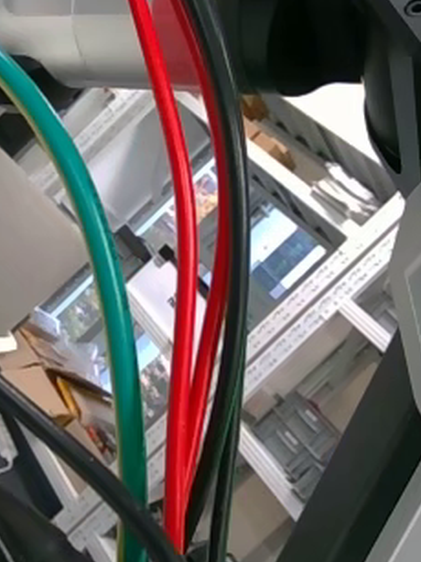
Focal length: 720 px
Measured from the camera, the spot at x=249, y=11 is 36.6 cm away.
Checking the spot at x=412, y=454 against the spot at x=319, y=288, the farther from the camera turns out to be the spot at x=319, y=288.
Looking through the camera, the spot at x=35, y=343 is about 327.2 cm away.
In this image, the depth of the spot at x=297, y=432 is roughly 226.8 cm.
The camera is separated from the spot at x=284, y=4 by 35.9 cm.
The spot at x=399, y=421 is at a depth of 23.1 cm.
